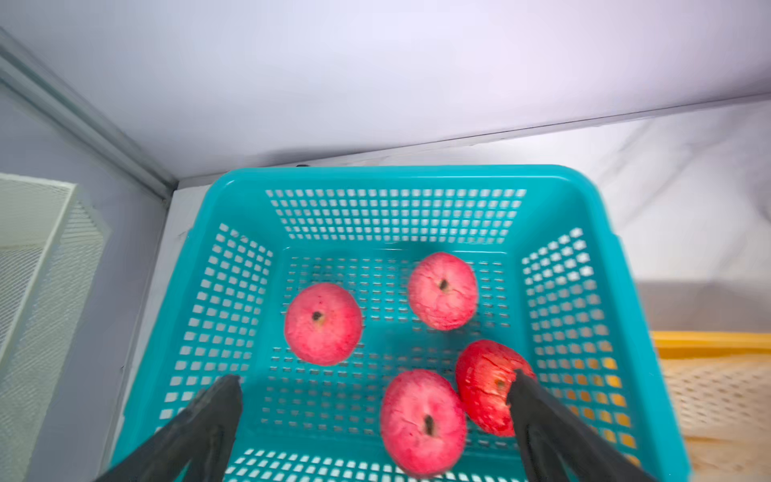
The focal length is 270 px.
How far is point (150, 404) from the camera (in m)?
0.193
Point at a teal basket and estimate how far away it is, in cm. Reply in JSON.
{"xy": [376, 179], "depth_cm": 25.0}
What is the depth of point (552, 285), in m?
0.248
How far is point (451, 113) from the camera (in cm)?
37.3
